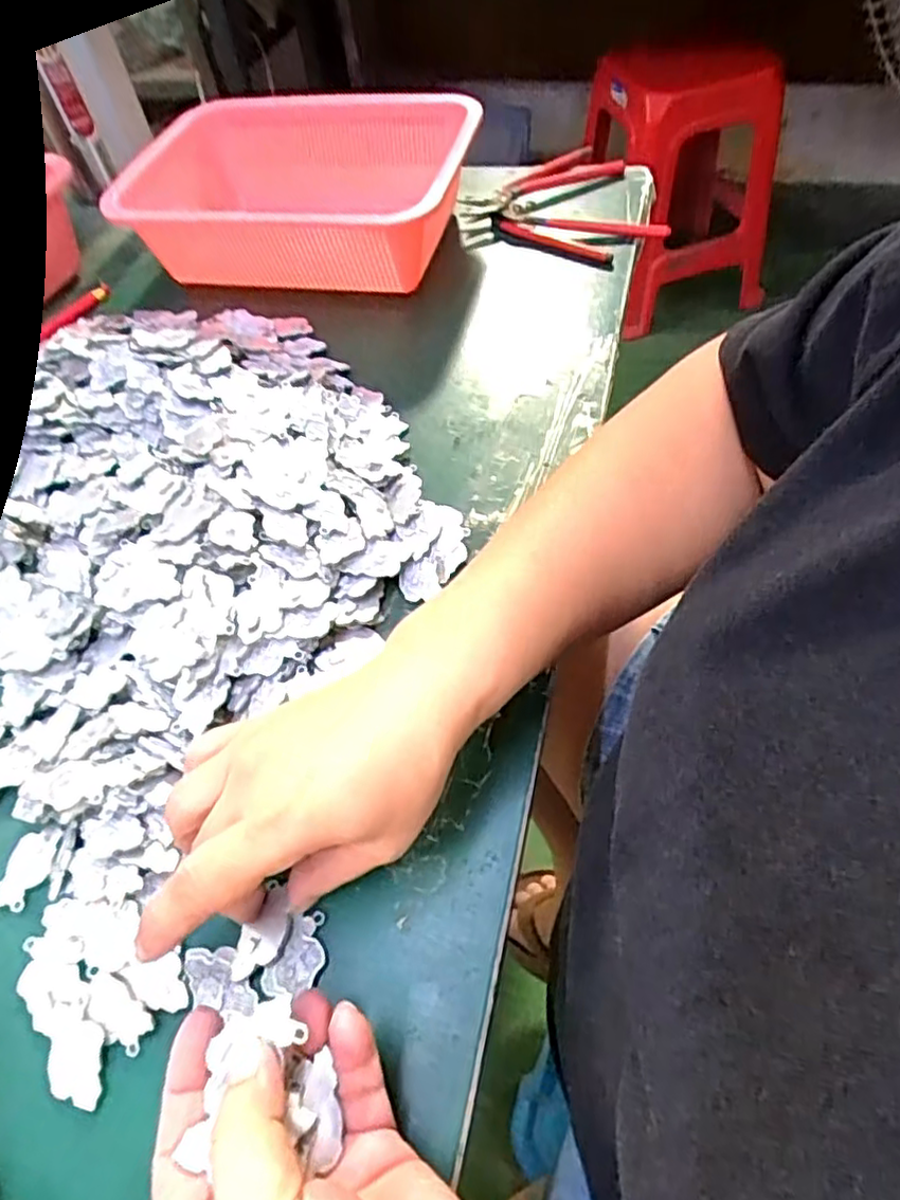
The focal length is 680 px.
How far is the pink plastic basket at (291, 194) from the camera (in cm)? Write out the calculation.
Edges: (100, 199), (456, 199)
Physical span ≈ 29.1 cm
Span in pixels = 456 - 100 = 356 px
Distance = focal length × physical span / span in pixels = 680 × 29.1 / 356 = 55.6 cm
